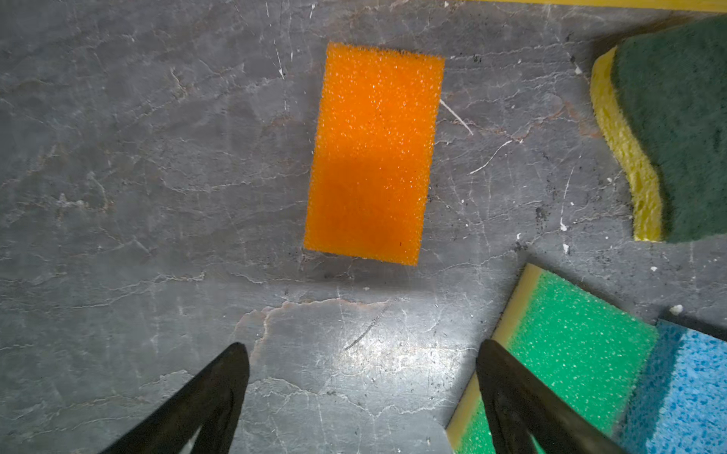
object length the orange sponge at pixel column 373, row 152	11 centimeters
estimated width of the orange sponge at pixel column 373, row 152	7 centimeters
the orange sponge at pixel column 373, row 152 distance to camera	15 centimeters
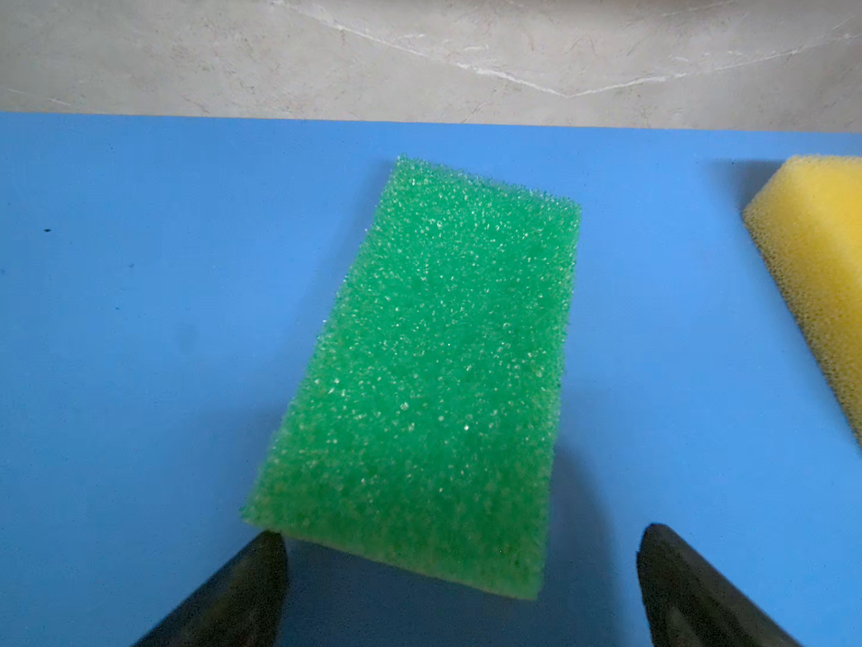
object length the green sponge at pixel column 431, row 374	12 centimeters
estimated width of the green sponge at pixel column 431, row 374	7 centimeters
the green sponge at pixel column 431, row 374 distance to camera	11 centimeters
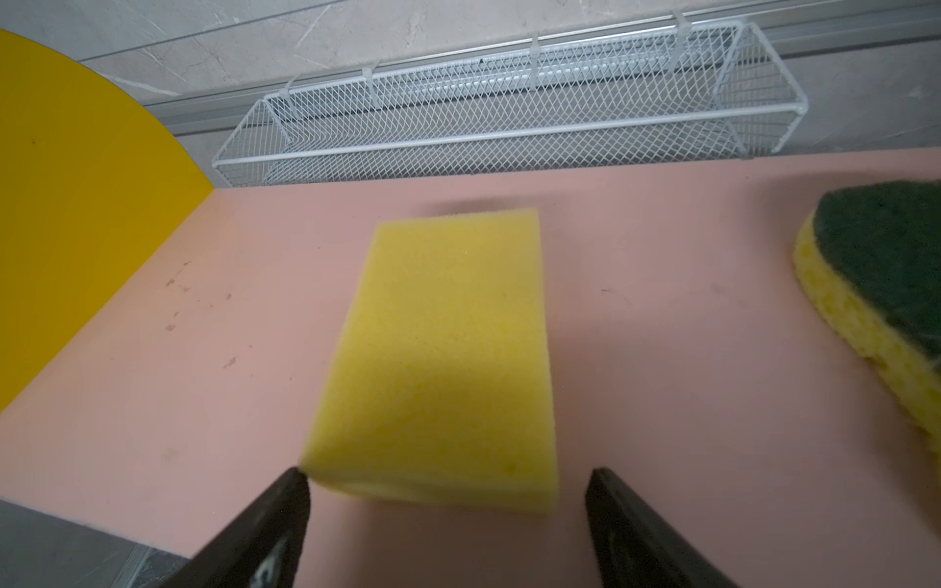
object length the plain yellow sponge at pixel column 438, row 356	10 centimeters
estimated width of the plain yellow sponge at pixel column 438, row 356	7 centimeters
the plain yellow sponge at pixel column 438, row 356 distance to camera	10 centimeters
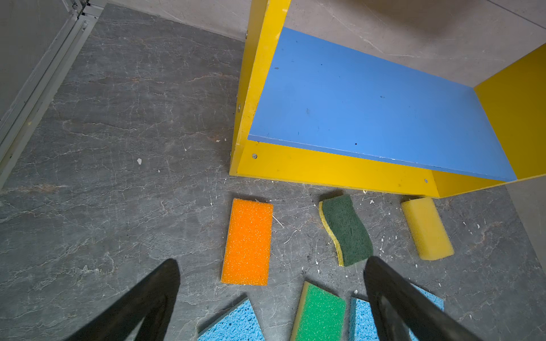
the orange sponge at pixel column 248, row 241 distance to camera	30 centimeters
